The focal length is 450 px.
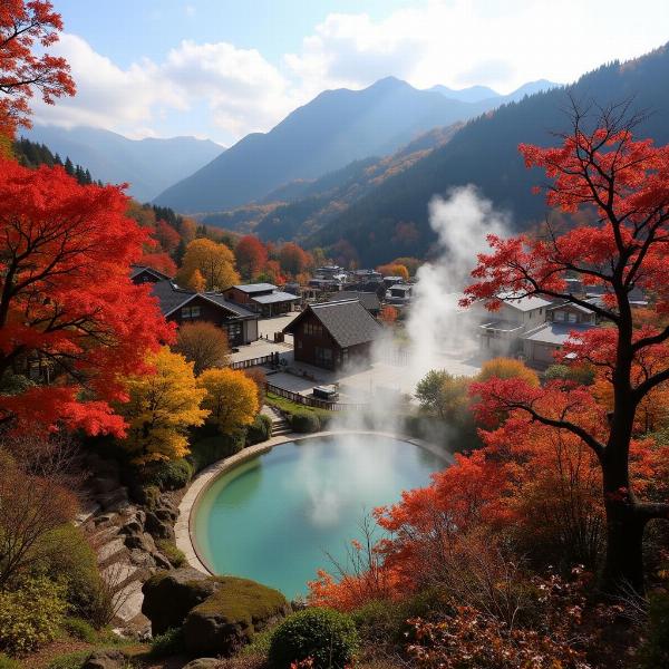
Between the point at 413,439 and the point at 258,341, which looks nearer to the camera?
the point at 413,439

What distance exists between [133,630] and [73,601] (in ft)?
5.12

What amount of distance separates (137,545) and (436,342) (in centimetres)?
3239

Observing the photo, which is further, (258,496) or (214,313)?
(214,313)

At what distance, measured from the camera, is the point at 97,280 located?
8.73m

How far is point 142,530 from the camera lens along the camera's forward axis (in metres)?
14.9

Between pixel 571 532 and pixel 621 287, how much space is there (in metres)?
5.12

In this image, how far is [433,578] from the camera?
7855mm

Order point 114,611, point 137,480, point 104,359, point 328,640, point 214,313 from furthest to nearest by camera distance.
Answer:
1. point 214,313
2. point 137,480
3. point 114,611
4. point 104,359
5. point 328,640

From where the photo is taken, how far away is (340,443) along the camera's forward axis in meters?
24.6

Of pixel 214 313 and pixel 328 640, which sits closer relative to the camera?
pixel 328 640

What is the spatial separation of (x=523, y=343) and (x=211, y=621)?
106ft

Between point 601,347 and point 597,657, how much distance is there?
5.66 metres

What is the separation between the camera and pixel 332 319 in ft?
116

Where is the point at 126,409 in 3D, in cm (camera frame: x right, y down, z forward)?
(-784, 284, 1705)

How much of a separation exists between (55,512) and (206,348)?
1679 cm

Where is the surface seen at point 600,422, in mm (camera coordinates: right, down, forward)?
(6448, 2122, 10961)

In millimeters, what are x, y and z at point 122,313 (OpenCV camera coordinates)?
(-4119, -400, 8766)

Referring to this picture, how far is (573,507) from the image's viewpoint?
9328 millimetres

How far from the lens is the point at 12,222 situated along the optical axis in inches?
315

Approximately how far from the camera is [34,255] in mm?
8578

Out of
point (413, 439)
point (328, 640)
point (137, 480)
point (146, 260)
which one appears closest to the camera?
point (328, 640)

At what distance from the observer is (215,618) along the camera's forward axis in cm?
852
